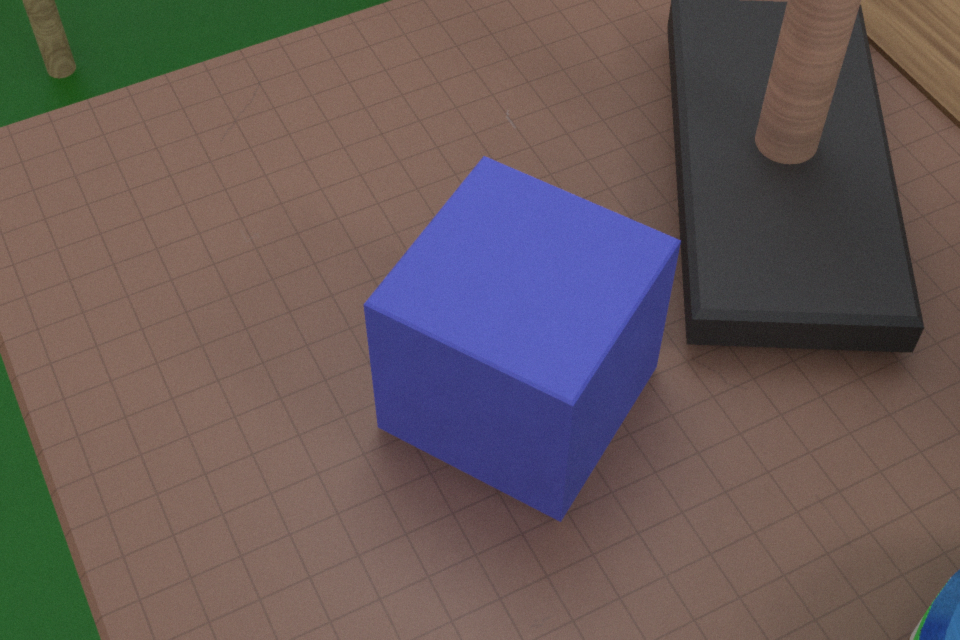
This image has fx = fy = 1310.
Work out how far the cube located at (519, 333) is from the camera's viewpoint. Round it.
11 inches

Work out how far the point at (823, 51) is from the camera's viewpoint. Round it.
13 inches

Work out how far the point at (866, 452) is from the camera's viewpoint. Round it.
13 inches

